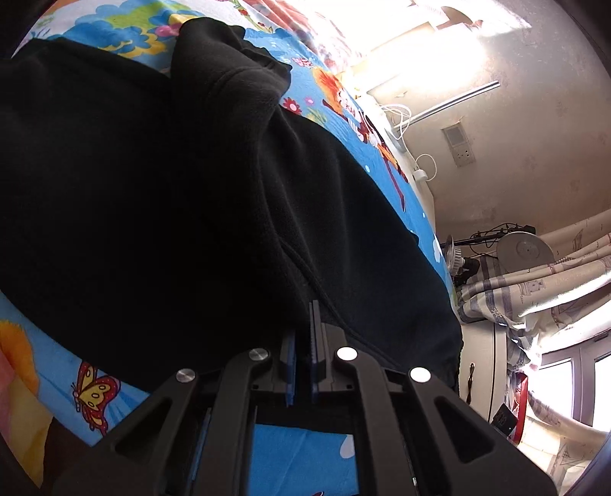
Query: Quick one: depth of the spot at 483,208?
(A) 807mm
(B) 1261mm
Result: A
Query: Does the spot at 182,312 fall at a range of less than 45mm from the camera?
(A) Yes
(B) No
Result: B
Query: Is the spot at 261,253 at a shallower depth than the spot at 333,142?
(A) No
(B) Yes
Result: B
